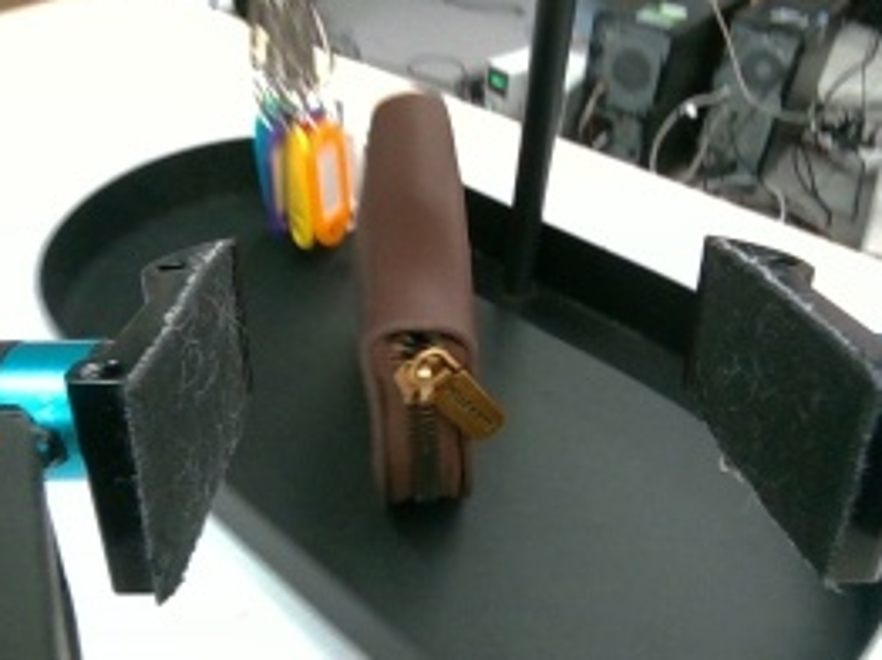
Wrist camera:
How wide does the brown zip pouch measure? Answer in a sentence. The true width of the brown zip pouch is 2.5cm.
